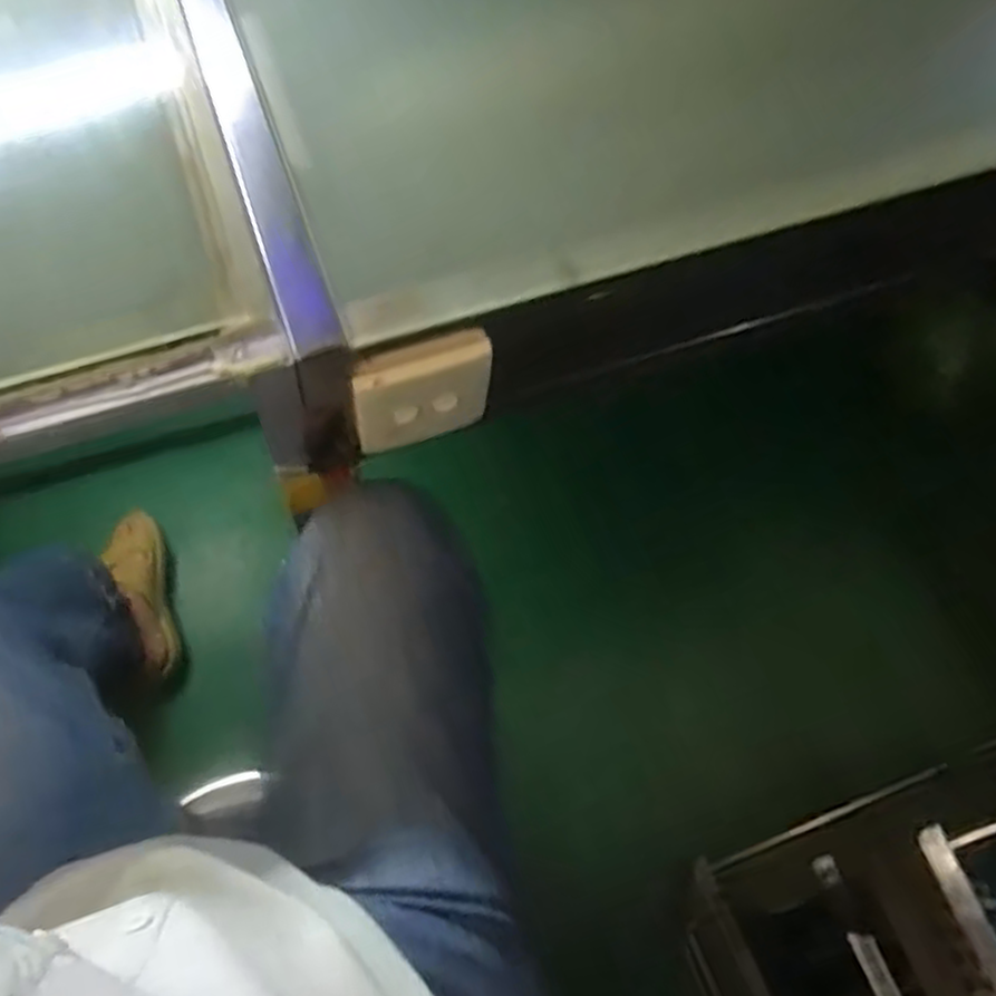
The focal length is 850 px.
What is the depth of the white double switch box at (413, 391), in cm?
55.0
